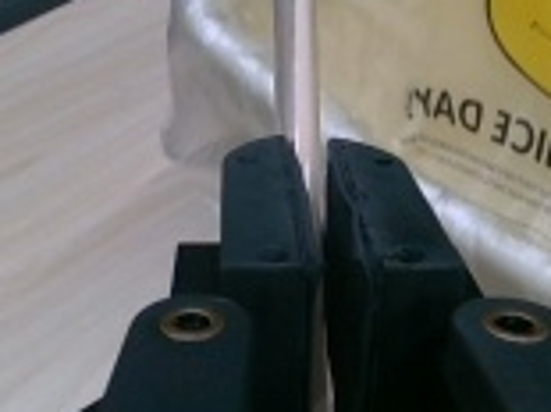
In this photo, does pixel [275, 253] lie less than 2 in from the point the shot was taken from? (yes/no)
no
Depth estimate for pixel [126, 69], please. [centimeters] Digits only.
43.4
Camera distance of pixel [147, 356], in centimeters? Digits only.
6.8
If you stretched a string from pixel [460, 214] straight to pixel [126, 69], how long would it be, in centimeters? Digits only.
31.3
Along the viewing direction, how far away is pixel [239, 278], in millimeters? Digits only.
80
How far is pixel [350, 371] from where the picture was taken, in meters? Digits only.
0.086
